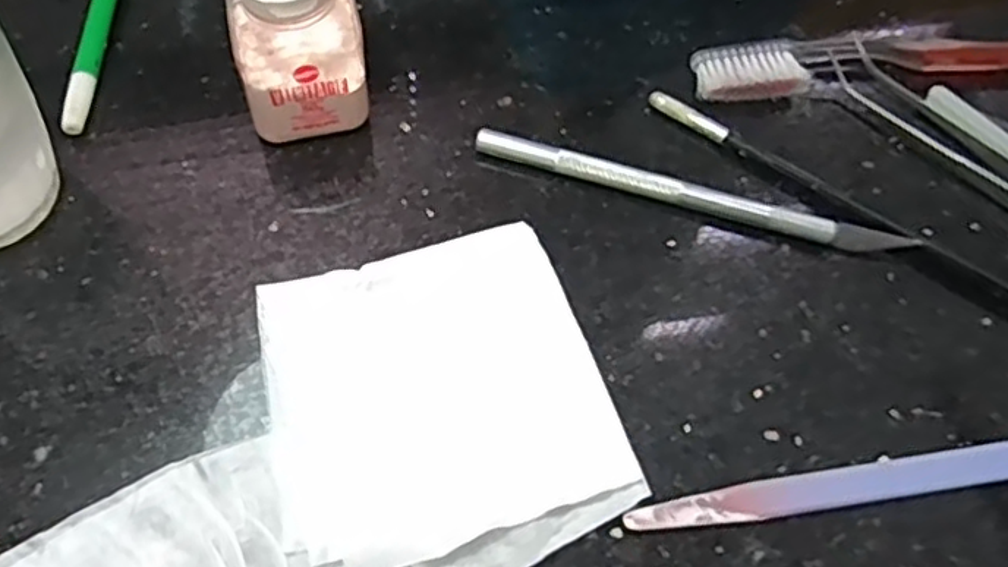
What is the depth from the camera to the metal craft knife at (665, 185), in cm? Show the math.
Edge pixels: (473, 141), (895, 250)
Real span across the view ≈ 14.3 cm
Span in the image = √((895 - 473)² + (250 - 141)²) = 436 px
Focal length ≈ 820 px
Distance from the camera = focal length × real span / span in the image = 820 × 14.3 / 436 = 26.9 cm
